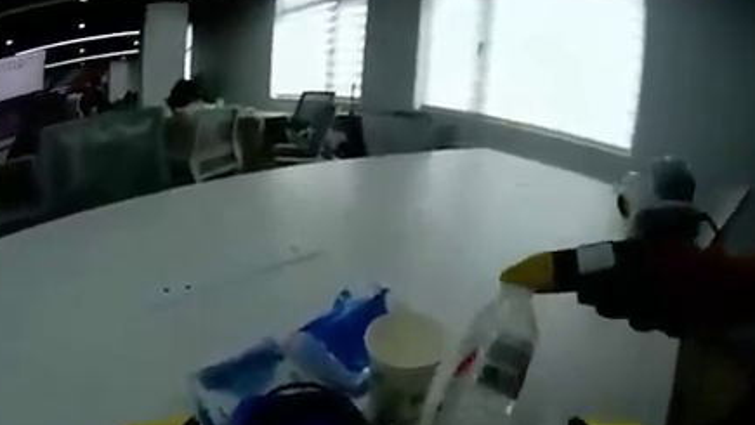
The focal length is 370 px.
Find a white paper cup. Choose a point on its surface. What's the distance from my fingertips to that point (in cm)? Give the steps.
Where the fingertips would meet: at (399, 387), depth ≈ 12.4 cm
White paper cup: at (405, 339), depth ≈ 31.1 cm
Ahead = object depth - fingertip depth = 31.1 - 12.4 = 18.7 cm
Right of the fingertips ≈ 0.2 cm
Down from the fingertips ≈ 3.0 cm
Straight-line distance = √(ahead² + right² + down²) = √(18.7² + 0.2² + 3.0²) = 18.9 cm
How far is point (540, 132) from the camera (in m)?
2.140
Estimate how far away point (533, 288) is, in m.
0.296
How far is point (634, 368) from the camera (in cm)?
35.9
